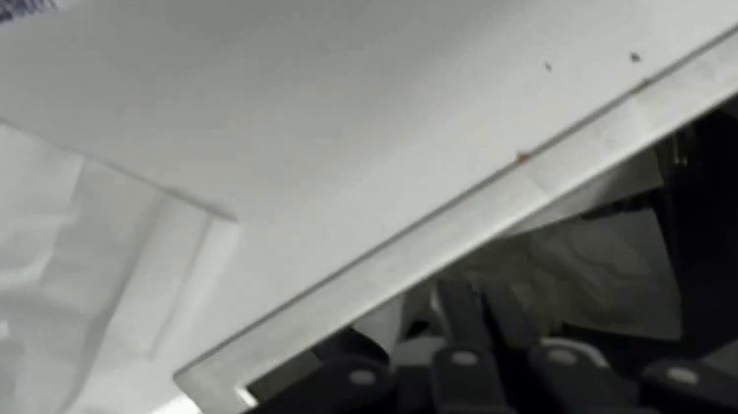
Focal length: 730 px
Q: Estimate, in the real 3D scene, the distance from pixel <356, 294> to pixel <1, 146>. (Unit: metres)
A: roughly 0.118 m
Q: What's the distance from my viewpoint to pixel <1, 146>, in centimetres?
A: Estimated at 21.2 cm.
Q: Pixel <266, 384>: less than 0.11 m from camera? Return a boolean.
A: false
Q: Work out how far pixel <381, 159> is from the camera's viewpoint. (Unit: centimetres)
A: Around 22.4 cm.
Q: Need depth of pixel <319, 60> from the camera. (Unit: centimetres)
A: Looks like 21.2 cm.
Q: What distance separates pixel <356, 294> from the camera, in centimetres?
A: Roughly 23.9 cm from the viewpoint.
